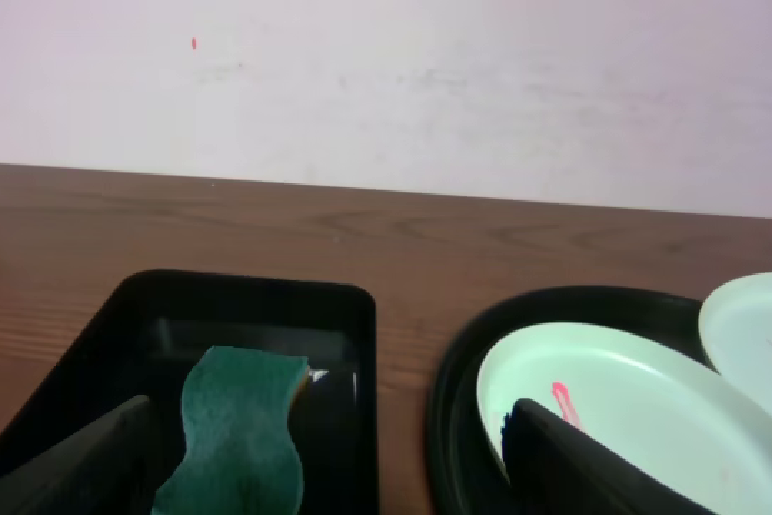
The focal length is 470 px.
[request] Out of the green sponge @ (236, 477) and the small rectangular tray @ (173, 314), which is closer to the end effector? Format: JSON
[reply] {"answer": "green sponge"}
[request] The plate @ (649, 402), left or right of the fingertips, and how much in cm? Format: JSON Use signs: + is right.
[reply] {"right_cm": 21.4}
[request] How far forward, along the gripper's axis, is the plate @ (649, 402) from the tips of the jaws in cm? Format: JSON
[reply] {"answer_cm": 16.6}
